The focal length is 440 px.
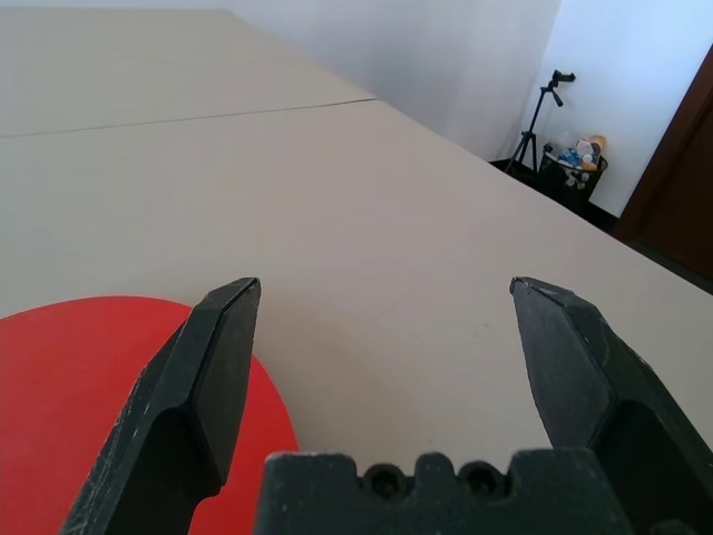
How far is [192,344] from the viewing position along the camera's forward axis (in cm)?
8.1

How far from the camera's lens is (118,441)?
2.54 inches

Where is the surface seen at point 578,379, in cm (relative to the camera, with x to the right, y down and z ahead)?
(4.6, 2.3, 8.7)

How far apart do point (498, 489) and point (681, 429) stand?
0.034 metres

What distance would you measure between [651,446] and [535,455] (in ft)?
0.085

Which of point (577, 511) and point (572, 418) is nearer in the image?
point (577, 511)

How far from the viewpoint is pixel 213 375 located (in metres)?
0.080

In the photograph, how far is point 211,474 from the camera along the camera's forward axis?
80mm

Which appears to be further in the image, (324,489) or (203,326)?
(203,326)

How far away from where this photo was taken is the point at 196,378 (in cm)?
7.3

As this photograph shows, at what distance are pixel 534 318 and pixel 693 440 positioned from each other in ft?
0.142

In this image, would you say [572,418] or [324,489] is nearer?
[324,489]

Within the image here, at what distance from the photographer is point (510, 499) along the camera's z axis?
0.058 m

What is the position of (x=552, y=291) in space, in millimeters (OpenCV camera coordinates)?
(48, 6, 103)

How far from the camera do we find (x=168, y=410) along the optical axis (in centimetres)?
6.8

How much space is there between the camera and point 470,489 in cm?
6.1

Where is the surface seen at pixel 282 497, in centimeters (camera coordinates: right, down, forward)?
(-0.9, 3.1, 5.9)

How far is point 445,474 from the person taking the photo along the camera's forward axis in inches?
2.44
